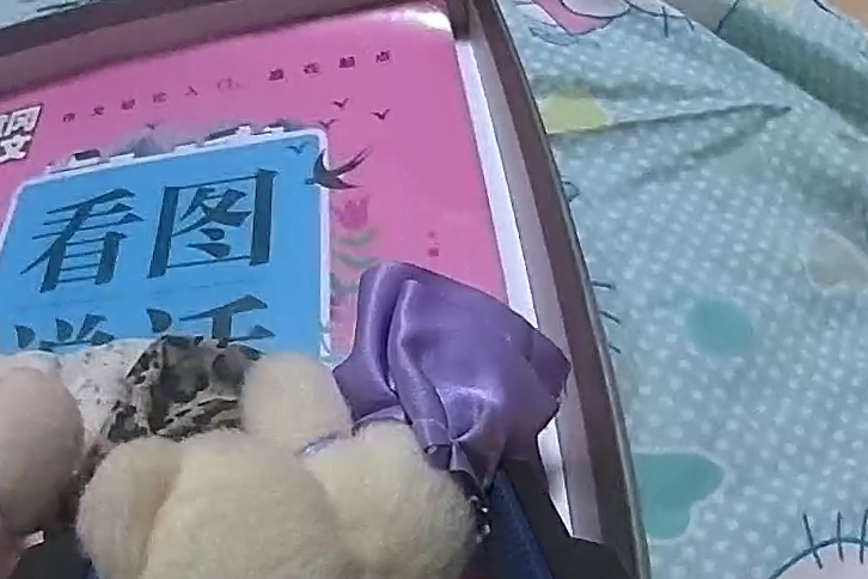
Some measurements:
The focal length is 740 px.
is the purple bow at (x=446, y=360) over 20 mm wide
yes
Estimate the distance between the camera and the cream plush at (x=280, y=565). [mm] Digits only.
91
